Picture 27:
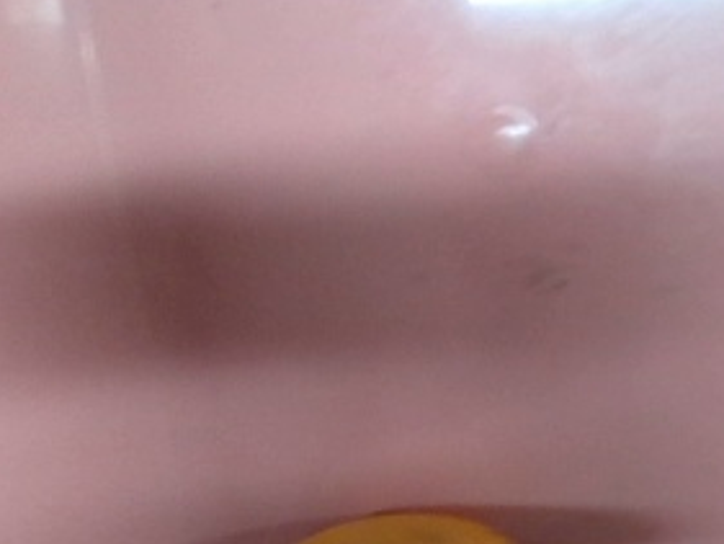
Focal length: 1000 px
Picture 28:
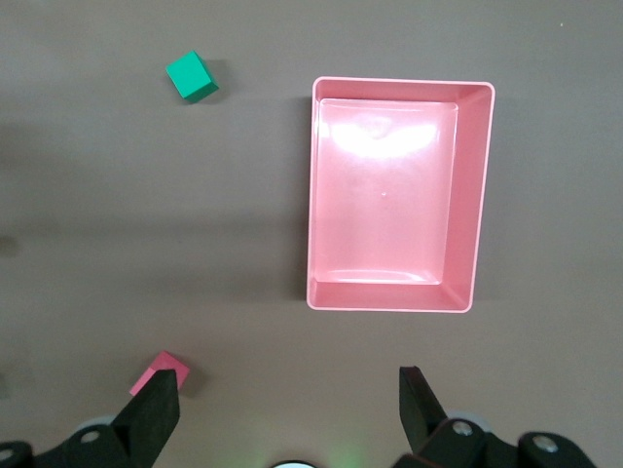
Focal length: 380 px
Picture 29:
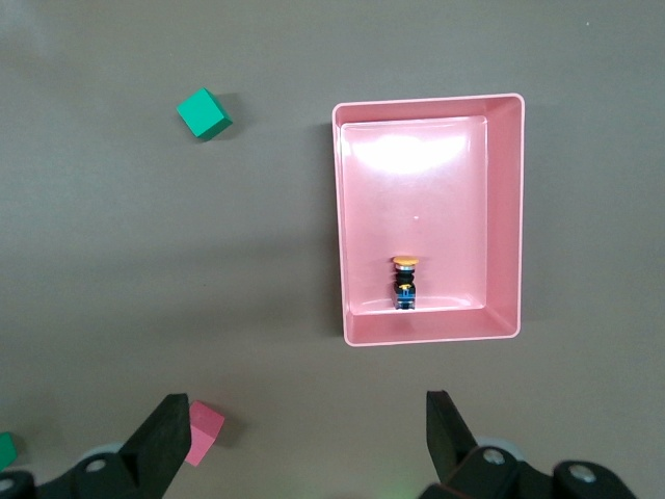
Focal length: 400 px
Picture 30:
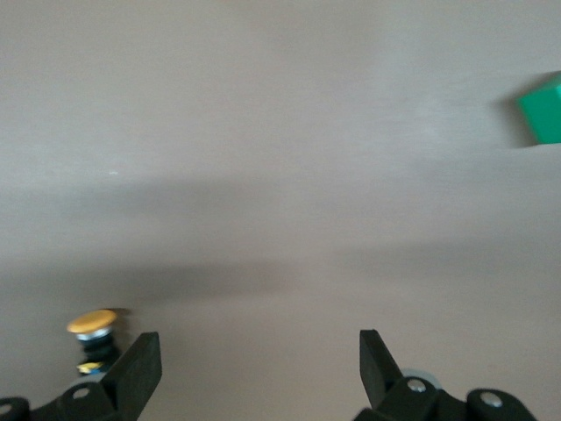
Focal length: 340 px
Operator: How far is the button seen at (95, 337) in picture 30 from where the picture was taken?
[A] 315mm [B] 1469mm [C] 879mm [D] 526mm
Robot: A
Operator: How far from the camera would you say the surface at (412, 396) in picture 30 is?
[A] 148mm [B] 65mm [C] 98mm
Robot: C
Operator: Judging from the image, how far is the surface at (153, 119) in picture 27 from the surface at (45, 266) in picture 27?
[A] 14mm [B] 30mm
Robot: B
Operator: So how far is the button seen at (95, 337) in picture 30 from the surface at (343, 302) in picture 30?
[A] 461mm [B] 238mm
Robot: B
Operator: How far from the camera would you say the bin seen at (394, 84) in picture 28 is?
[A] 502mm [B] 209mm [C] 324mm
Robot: A
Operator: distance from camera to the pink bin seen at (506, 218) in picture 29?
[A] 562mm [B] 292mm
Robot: A
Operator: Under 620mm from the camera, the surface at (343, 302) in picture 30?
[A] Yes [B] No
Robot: A
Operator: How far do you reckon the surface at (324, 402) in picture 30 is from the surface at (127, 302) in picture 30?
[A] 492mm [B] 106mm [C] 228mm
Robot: C
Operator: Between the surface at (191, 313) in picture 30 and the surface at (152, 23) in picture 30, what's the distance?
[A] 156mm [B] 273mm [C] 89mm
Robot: B
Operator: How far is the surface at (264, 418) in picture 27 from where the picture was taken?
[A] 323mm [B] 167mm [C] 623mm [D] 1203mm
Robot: B
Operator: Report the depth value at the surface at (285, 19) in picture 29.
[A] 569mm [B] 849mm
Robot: A
